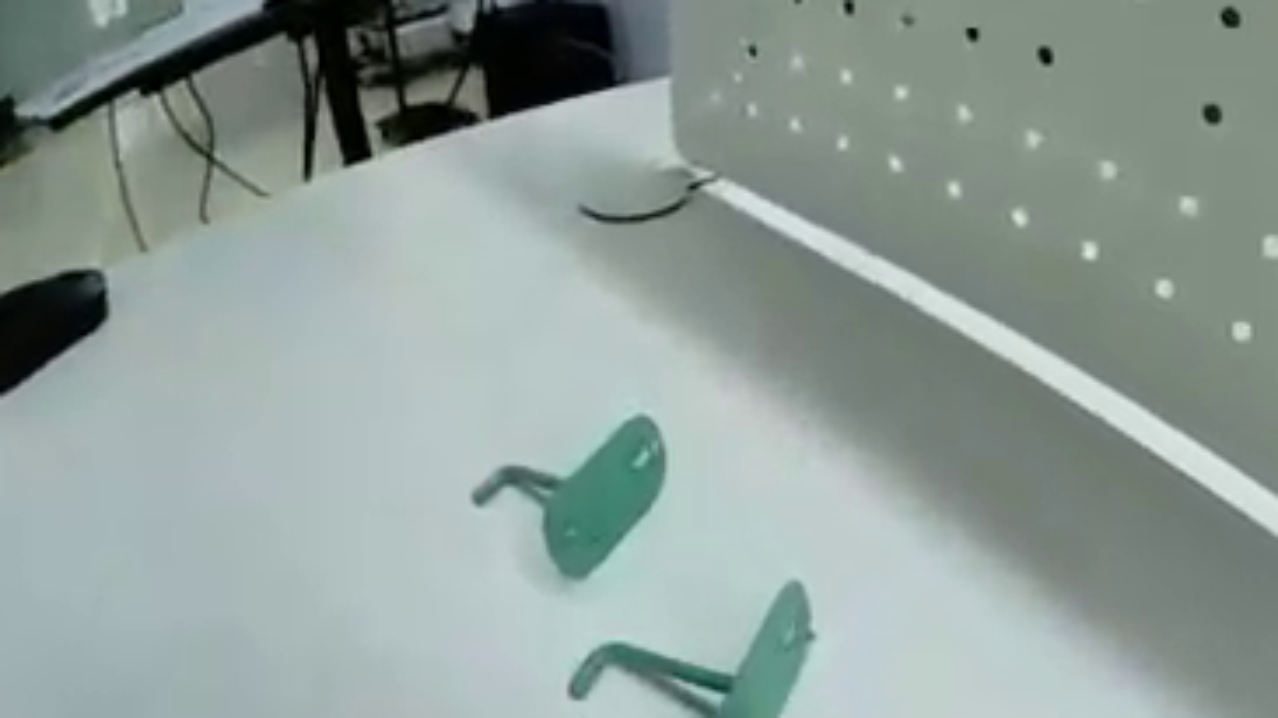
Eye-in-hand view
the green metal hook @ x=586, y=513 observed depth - 17 cm
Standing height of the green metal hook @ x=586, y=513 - 2 cm
